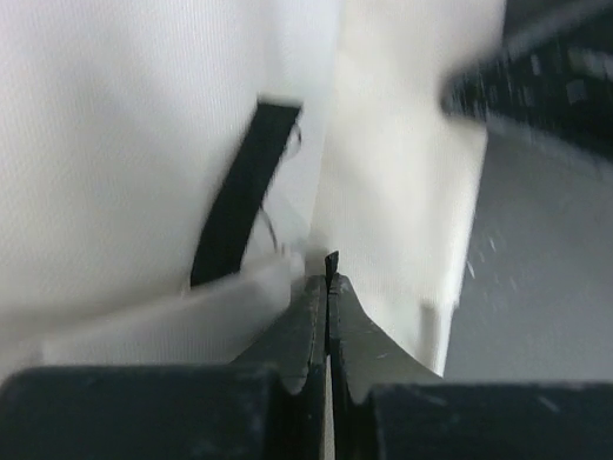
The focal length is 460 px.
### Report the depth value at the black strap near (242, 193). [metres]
0.142

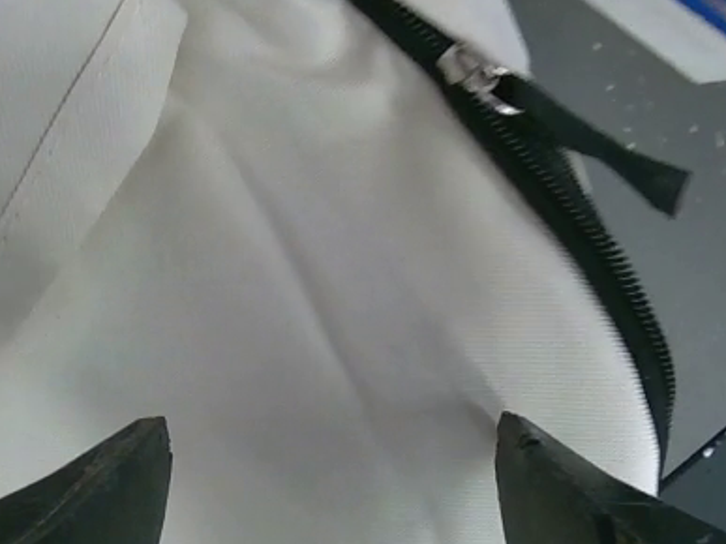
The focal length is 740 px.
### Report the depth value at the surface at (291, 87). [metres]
0.157

